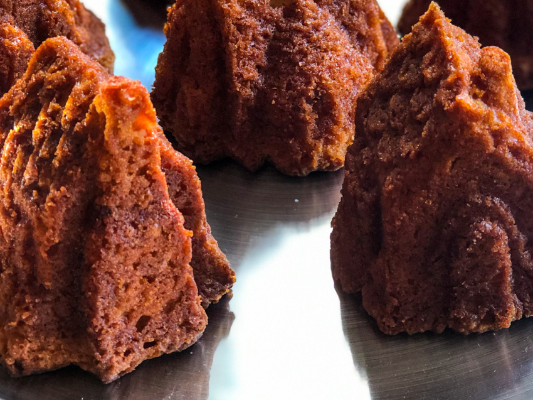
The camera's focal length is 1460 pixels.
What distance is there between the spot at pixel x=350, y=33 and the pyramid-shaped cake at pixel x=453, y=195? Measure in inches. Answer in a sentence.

The actual distance between the spot at pixel x=350, y=33 and the pyramid-shaped cake at pixel x=453, y=195 is close to 2.6 inches.

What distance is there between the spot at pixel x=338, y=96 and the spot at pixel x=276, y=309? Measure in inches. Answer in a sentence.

The actual distance between the spot at pixel x=338, y=96 and the spot at pixel x=276, y=309 is close to 2.0 inches.

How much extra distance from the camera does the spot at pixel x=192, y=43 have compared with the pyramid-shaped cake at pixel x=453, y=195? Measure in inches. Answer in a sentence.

Along the optical axis, the spot at pixel x=192, y=43 is offset behind the pyramid-shaped cake at pixel x=453, y=195 by 1.7 inches.

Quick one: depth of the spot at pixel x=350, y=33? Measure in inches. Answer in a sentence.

The spot at pixel x=350, y=33 sits 12.9 inches from the camera.

